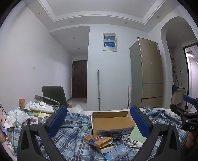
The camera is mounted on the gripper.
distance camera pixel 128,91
approximately 123 cm
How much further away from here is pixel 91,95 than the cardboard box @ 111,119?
approximately 110 cm
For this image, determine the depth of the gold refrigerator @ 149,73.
approximately 103 cm
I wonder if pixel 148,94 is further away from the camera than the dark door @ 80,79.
no
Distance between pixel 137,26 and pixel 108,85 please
approximately 176 cm
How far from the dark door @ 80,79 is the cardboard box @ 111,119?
approximately 390 cm
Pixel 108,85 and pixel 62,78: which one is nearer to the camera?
pixel 108,85
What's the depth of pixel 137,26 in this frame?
approximately 140 cm
